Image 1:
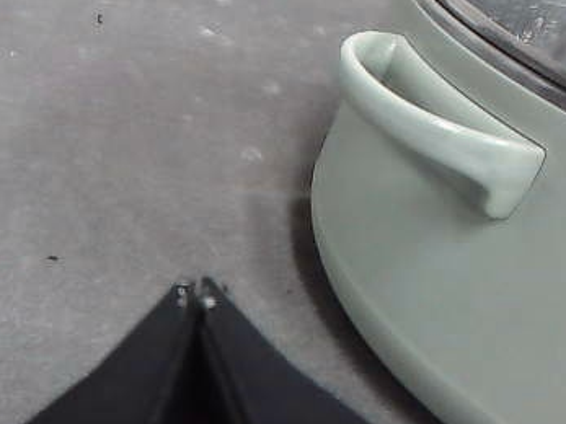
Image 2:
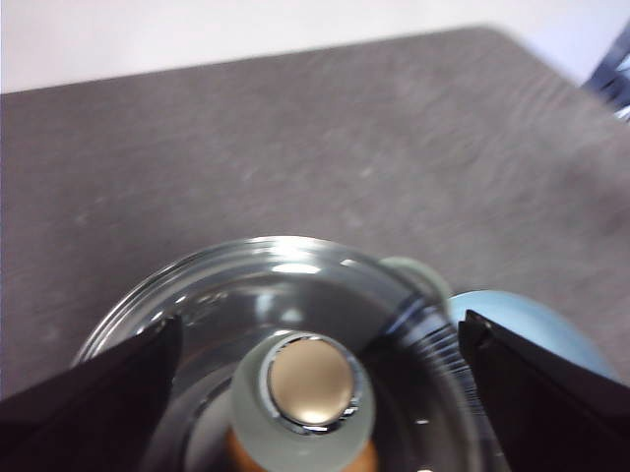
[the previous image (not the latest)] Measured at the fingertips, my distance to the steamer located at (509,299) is 15 cm.
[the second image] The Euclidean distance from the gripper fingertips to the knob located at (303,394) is 8 cm.
